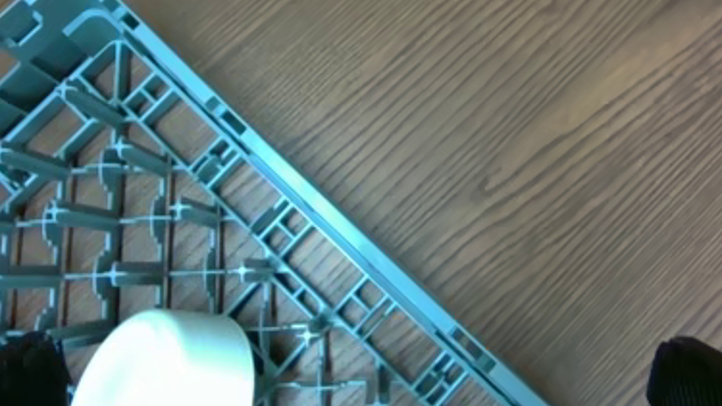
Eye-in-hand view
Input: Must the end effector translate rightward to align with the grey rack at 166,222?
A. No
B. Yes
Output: A. No
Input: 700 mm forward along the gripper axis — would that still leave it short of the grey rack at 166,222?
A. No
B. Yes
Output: A. No
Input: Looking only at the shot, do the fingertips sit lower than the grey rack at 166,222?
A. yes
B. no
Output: A. yes
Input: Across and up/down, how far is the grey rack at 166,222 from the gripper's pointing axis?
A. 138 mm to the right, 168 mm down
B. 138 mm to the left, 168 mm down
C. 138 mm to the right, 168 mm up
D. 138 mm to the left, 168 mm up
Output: B. 138 mm to the left, 168 mm down
